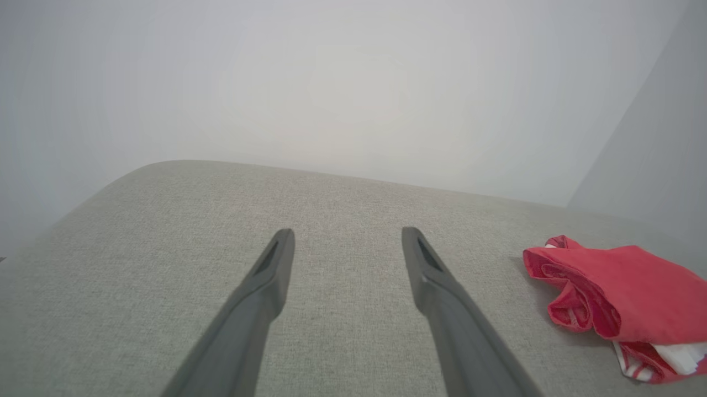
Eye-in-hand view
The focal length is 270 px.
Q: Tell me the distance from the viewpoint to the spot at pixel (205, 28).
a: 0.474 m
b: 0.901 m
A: a
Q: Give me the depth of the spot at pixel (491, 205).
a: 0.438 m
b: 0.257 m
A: a
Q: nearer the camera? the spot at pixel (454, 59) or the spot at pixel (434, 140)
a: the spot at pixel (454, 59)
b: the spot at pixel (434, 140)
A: a
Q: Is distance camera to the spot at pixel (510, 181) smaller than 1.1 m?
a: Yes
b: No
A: a
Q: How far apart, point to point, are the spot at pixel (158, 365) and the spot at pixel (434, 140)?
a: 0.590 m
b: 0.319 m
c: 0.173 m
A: a
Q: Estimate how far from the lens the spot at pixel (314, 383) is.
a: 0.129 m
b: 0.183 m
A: b
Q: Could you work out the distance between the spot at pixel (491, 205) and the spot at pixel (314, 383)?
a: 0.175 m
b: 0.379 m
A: b
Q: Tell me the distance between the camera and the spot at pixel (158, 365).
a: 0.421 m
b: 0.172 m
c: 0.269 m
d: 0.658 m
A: b
